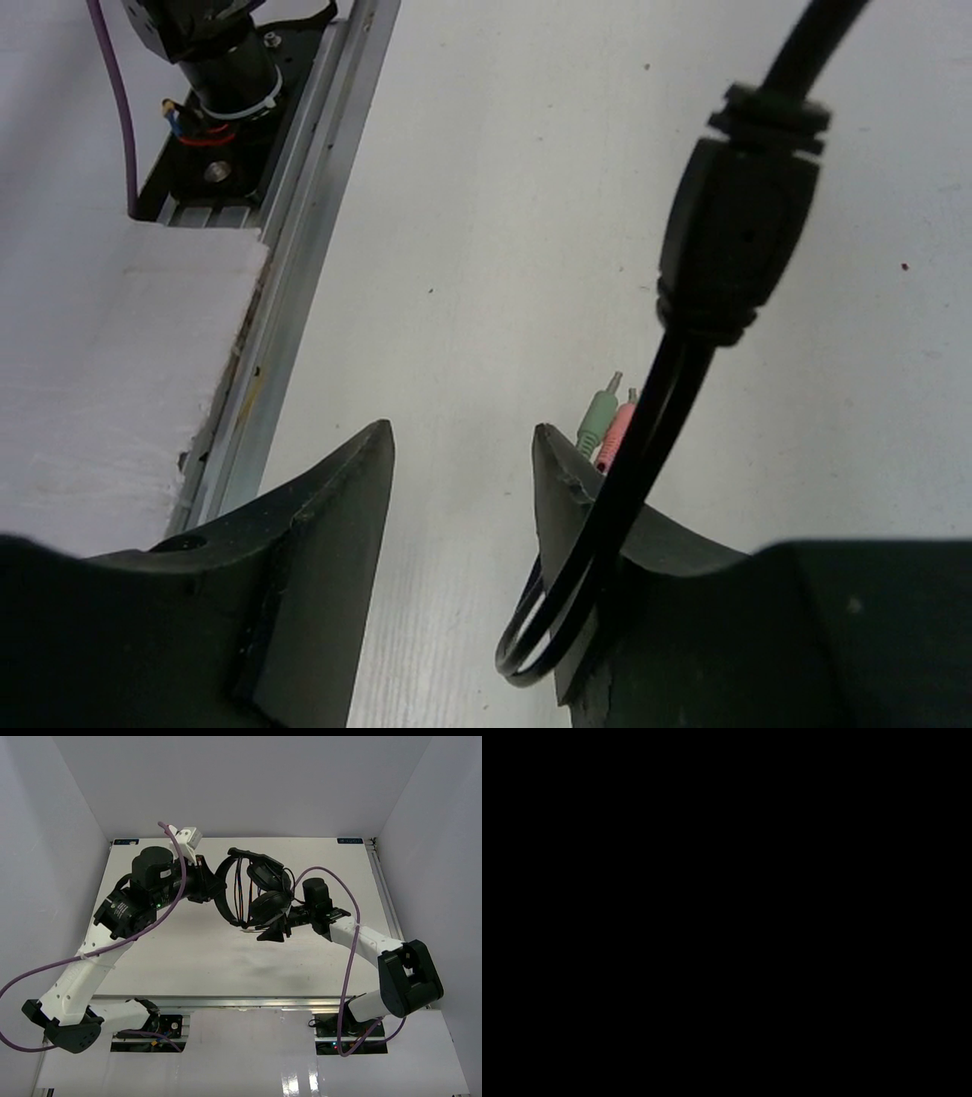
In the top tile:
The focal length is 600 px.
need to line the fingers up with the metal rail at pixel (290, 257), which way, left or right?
left
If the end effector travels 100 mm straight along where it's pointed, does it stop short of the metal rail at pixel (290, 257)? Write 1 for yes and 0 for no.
1
